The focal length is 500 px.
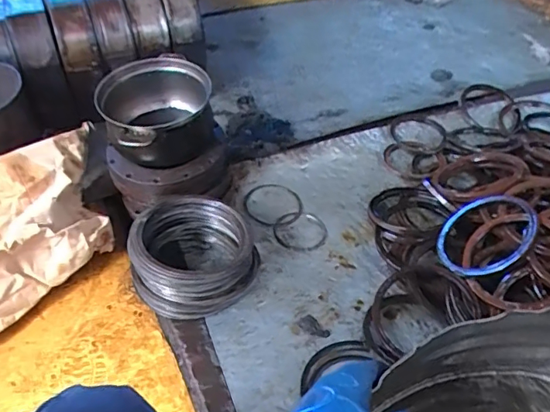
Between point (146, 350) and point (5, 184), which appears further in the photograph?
point (5, 184)

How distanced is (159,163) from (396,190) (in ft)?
1.97

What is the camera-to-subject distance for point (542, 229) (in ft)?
3.34

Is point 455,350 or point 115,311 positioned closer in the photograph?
point 455,350

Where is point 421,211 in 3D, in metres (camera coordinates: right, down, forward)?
(0.359, 0.012, 1.229)

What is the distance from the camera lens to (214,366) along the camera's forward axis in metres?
0.89

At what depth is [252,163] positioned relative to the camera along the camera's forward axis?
1452 mm

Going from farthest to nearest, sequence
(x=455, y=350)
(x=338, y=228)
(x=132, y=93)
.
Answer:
(x=132, y=93) → (x=338, y=228) → (x=455, y=350)

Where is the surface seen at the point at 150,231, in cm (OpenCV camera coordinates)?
(-27.7, 5.8, 111.3)

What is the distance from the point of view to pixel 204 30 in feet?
7.51

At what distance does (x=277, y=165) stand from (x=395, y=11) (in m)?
1.54

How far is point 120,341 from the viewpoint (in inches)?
39.33

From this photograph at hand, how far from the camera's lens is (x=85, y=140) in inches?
61.33

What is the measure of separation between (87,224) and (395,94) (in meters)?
1.28

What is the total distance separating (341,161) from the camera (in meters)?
1.41

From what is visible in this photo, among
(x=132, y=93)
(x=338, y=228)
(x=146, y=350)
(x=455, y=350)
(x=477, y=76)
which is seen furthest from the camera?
(x=477, y=76)

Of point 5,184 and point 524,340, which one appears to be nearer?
point 524,340

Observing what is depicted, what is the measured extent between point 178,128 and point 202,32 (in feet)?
4.36

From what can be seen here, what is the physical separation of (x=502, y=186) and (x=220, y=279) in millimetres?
663

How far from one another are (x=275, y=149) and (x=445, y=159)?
18.91 inches

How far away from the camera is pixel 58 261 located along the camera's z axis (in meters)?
1.04

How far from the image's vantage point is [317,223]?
123.0cm

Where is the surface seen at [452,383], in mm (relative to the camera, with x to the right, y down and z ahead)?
(232, 233, 655)
